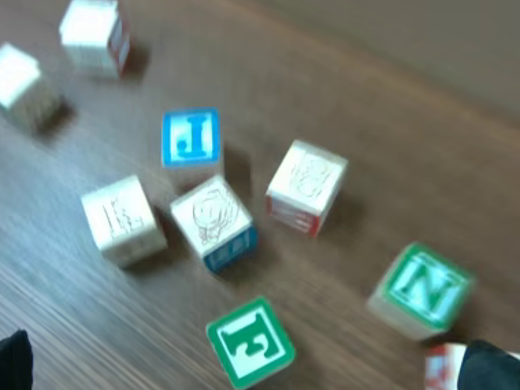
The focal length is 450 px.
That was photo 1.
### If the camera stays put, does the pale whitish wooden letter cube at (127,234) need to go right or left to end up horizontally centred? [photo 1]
Right.

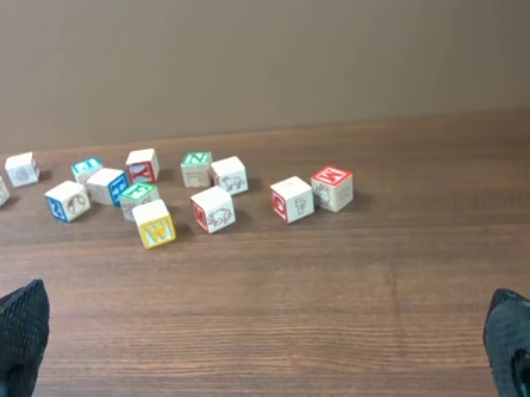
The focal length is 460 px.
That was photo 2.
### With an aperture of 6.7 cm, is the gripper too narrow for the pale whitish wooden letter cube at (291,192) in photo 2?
No.

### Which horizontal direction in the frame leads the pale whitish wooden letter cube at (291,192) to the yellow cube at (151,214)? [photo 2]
Left.

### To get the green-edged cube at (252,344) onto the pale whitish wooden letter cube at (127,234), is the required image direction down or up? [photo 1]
Up.

